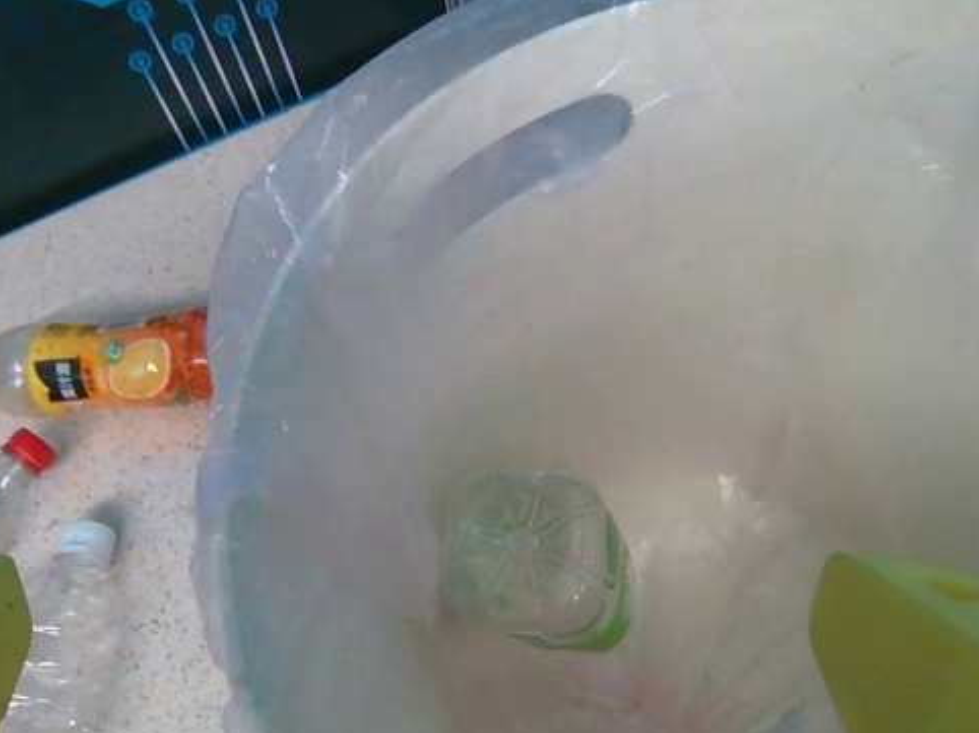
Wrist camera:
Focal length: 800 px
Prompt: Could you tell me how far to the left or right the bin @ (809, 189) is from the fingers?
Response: 12 centimeters to the right.

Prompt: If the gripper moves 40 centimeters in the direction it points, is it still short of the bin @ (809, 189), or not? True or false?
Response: False.

